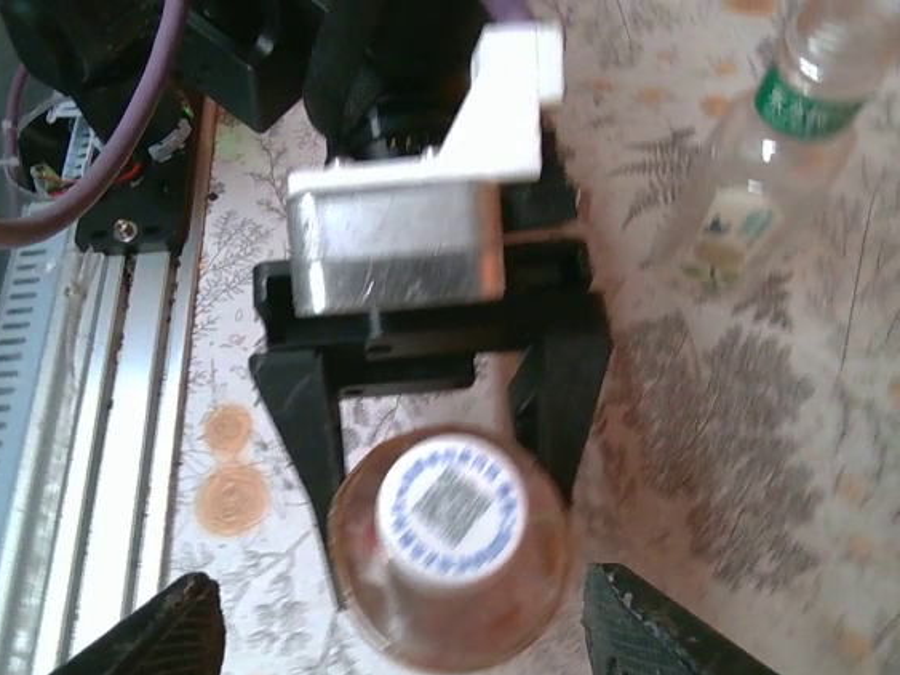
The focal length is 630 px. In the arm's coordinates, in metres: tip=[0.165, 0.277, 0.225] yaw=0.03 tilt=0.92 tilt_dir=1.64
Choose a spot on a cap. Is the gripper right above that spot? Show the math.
Cap: pixel (450, 509)
Spot straight below the gripper: (415, 628)
Gap right in the image ≈ 0.008 m
Gap up in the image ≈ 0.019 m
Image right, in the arm's axes = (cos(yaw), sin(yaw)) = (cos(0.03), sin(0.03)) = (1.000, 0.030)
Image up, in the arm's axes = (-sin(yaw), cos(yaw)) = (-0.030, 1.000)
Move = gap right * image right + gap up * image up = 0.008 * (1.000, 0.030) + 0.019 * (-0.030, 1.000) = (0.007, 0.019) m
Goal = tip + move = (0.165, 0.277) + (0.007, 0.019) = (0.172, 0.296) m
Length of the move = sqrt(0.007^2 + 0.019^2) = 0.02025 m
Lined up (within 0.02 m)? 0.02025 >= 0.02, so no
